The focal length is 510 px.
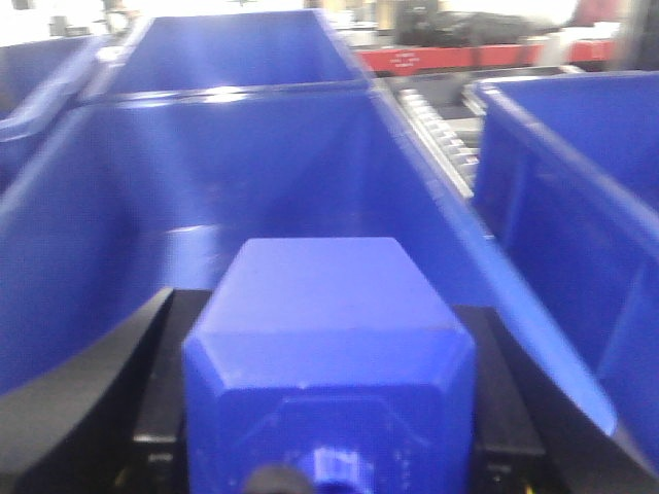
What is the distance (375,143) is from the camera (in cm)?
57.8

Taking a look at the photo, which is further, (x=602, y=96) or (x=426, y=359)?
(x=602, y=96)

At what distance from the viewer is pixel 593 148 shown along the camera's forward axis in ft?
2.249

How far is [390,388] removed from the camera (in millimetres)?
66

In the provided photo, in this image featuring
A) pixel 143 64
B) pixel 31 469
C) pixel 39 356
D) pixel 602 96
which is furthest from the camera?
pixel 143 64

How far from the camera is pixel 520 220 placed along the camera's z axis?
0.540 m

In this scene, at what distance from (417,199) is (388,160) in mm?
101

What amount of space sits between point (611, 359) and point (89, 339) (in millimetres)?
461

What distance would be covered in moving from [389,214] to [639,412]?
0.268 meters

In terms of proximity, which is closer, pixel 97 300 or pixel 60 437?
pixel 60 437

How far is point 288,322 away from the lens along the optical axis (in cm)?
8.0

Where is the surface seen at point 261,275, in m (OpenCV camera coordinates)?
(-0.011, 0.010, 0.100)

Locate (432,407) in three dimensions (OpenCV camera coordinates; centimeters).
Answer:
(1.5, 2.4, 6.7)

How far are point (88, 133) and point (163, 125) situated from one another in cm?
8.2

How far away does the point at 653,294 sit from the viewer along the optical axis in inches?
13.94

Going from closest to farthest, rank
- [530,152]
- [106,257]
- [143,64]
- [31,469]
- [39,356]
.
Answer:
1. [31,469]
2. [39,356]
3. [530,152]
4. [106,257]
5. [143,64]

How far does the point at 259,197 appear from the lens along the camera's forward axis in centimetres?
66.4

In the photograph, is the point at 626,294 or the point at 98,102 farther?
the point at 98,102

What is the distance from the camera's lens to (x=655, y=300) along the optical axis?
1.155 ft

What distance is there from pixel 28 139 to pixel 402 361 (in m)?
0.526

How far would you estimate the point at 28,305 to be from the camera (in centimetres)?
39.7

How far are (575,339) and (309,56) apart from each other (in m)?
0.765

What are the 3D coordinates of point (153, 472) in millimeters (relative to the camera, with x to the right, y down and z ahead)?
(-24, 38, 78)
